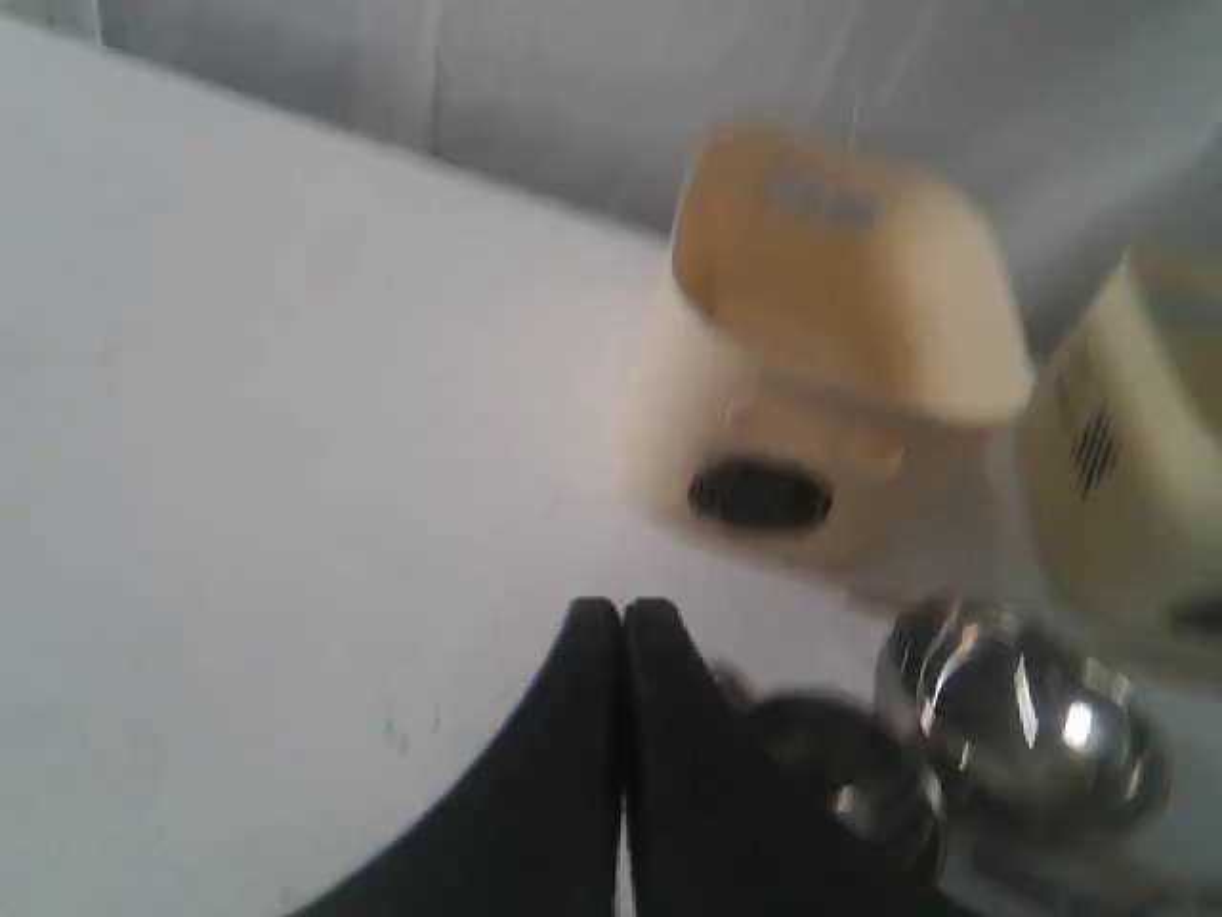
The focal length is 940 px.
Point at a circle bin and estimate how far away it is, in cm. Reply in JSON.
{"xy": [837, 354], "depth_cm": 64.4}
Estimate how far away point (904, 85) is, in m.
0.65
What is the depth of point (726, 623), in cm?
47.0
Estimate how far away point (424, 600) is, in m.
0.43
